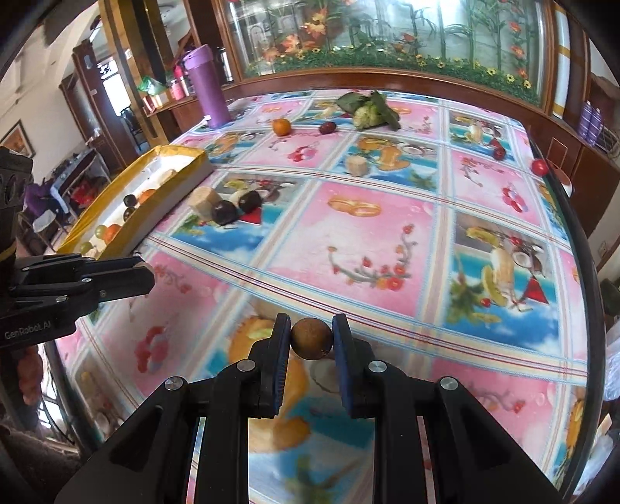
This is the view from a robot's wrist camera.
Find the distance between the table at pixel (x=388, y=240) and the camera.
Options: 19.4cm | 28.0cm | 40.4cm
19.4cm
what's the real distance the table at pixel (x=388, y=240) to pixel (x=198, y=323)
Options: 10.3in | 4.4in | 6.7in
6.7in
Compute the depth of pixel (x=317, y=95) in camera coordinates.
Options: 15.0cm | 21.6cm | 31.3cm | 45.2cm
45.2cm
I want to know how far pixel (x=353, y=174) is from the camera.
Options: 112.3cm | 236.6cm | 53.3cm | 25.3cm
25.3cm
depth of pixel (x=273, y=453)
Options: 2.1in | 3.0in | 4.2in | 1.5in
4.2in
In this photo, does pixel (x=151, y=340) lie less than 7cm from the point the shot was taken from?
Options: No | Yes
No
